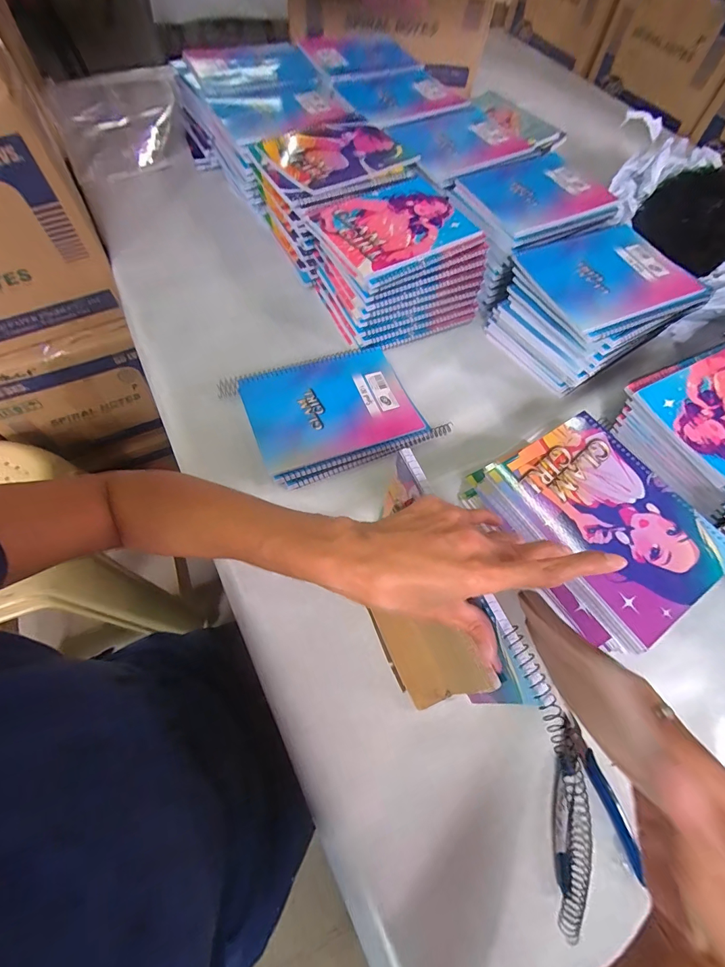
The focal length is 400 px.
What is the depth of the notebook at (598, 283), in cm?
51.1
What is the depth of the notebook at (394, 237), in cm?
54.3
